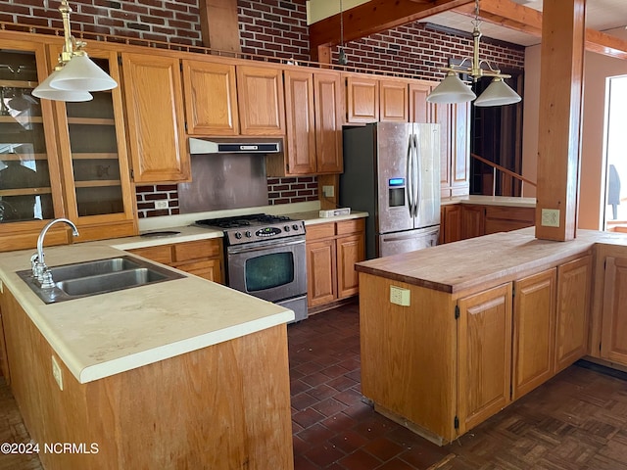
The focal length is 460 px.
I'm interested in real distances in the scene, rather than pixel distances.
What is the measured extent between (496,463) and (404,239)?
9.14 ft

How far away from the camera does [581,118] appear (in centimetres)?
302

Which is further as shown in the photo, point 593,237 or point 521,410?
point 593,237

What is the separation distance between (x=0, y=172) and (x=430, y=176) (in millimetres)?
3774

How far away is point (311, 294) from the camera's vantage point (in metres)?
4.22

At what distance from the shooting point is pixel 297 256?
4.00m

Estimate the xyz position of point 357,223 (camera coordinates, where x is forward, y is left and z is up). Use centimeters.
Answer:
(454, -43, 11)

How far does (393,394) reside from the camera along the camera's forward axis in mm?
2398

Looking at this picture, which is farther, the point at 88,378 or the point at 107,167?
the point at 107,167

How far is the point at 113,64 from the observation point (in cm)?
325

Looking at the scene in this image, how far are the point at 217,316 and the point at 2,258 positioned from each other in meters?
1.93

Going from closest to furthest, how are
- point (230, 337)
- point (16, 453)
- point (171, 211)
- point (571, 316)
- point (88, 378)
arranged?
point (88, 378), point (230, 337), point (16, 453), point (571, 316), point (171, 211)

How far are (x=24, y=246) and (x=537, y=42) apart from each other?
7.15 metres

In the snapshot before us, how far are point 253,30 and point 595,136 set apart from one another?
521 cm

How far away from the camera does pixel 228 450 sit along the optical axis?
4.83 ft

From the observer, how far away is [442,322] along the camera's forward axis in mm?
2086

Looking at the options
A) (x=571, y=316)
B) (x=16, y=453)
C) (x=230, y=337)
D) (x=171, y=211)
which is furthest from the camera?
(x=171, y=211)

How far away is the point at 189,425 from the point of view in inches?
54.5

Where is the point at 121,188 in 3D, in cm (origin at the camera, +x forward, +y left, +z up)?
(338, 142, 34)

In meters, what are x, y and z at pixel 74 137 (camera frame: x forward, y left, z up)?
(3.18, 1.66, 0.68)

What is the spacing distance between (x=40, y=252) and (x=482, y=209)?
437cm

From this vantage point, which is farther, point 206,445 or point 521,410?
point 521,410

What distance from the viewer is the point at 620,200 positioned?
6969 mm
